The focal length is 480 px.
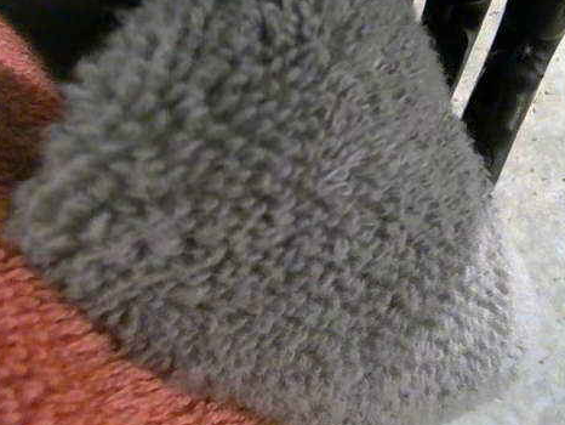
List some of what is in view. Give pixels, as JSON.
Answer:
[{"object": "fluffy grey cloth", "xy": [261, 187]}]

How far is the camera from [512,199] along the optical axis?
19.60 inches

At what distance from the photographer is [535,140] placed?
1.645ft

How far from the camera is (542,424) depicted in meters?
0.464

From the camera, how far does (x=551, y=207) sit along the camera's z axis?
0.489 meters

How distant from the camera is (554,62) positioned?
1.667ft

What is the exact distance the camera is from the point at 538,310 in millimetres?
476

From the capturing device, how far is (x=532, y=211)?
492 millimetres
